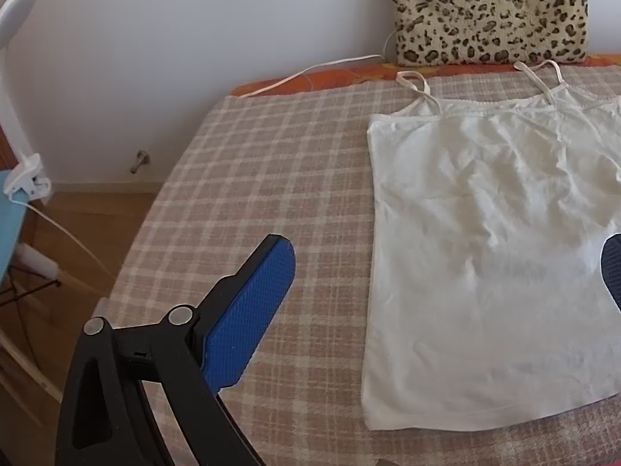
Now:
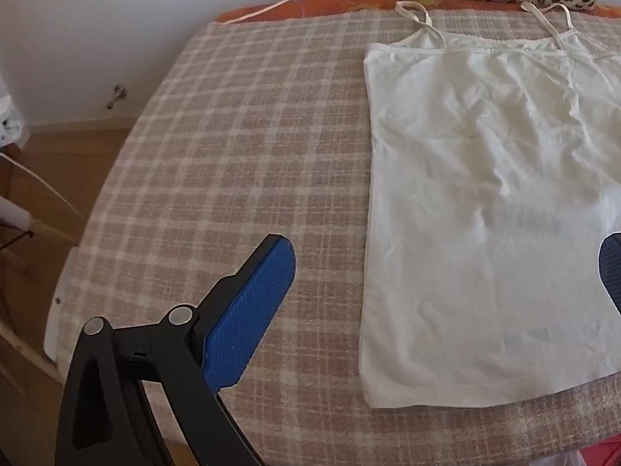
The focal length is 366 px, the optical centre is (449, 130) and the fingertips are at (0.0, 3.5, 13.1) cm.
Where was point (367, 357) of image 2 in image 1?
[368, 388]
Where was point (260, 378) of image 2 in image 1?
[275, 407]
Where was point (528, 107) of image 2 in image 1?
[517, 164]
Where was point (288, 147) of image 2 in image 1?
[301, 211]
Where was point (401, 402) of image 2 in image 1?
[396, 425]
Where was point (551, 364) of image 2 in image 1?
[535, 394]
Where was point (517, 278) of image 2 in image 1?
[503, 319]
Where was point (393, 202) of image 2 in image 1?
[393, 257]
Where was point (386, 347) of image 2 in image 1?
[385, 379]
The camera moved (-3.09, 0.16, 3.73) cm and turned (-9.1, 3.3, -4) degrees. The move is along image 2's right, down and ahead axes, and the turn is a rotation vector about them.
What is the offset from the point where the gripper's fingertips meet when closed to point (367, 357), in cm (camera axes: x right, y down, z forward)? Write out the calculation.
Same point in image 1: (368, 388)
Lens distortion: too large to triangulate
Estimated depth ≈ 19.4 cm
Right of the camera ≈ -5.2 cm
Down from the camera ≈ 14.4 cm
Offset = (right, down, depth) − fingertips = (-5.2, 14.4, 19.4) − (0.0, 3.5, 13.1) = (-5.2, 10.9, 6.3) cm
If I closed now, would that point be between the fingertips? no
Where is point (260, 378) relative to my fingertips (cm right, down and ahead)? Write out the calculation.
Same point in image 1: (275, 407)
Lens distortion: too large to triangulate
Estimated depth ≈ 17.8 cm
Right of the camera ≈ -12.6 cm
Down from the camera ≈ 16.6 cm
Offset = (right, down, depth) − fingertips = (-12.6, 16.6, 17.8) − (0.0, 3.5, 13.1) = (-12.6, 13.1, 4.7) cm
If I closed now, would that point be between the fingertips? no
